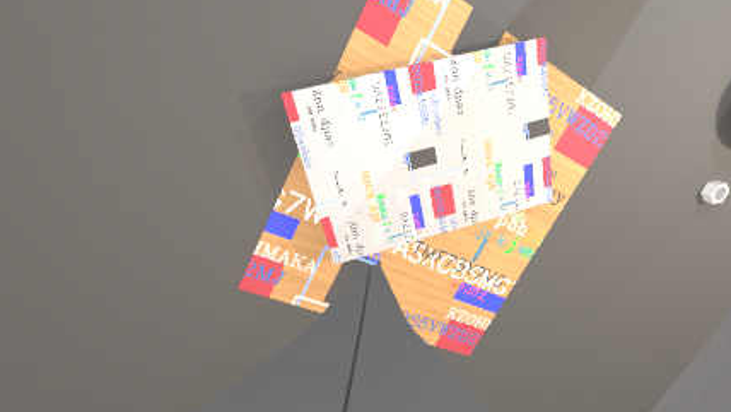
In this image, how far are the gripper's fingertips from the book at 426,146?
0.232 m

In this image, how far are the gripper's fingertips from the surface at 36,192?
0.342 m

